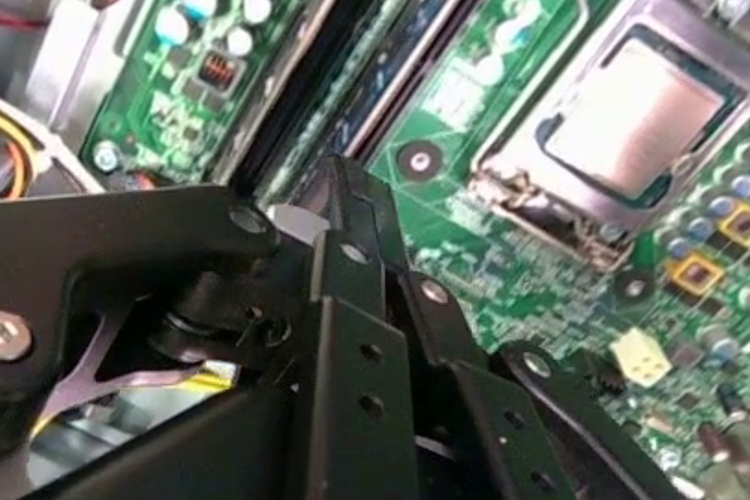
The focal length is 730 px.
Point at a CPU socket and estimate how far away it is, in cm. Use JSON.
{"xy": [586, 159], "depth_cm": 18.7}
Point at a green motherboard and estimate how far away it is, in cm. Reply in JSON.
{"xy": [632, 163], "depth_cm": 18.6}
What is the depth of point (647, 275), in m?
0.209
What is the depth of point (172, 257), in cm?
10.4
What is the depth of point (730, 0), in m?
0.167
